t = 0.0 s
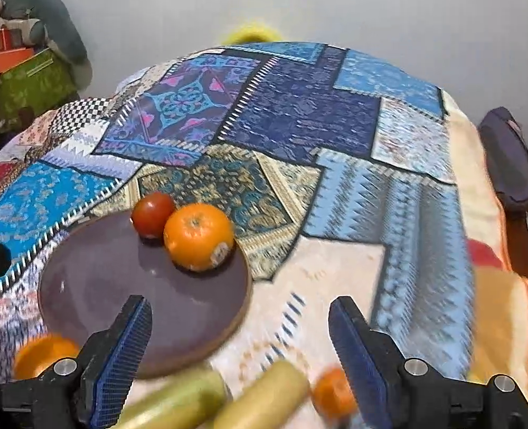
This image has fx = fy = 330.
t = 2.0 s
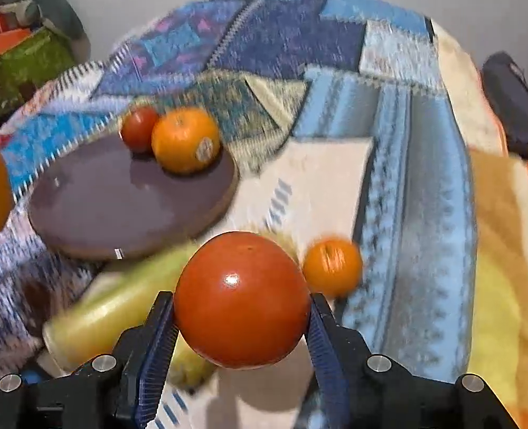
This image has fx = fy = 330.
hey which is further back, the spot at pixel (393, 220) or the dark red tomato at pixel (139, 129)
dark red tomato at pixel (139, 129)

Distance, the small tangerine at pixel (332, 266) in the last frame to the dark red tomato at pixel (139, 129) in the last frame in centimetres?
22.7

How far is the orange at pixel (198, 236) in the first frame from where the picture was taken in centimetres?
27.7

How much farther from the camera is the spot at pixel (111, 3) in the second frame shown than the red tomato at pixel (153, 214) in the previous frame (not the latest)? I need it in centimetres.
89.0

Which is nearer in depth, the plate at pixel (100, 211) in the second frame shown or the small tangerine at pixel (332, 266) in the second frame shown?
small tangerine

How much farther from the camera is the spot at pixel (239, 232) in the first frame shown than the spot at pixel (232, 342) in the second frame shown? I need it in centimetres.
25.1

